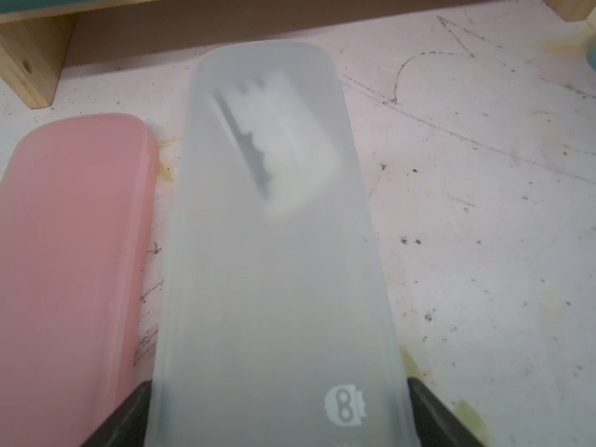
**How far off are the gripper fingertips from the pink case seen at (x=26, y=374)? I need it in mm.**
around 98 mm

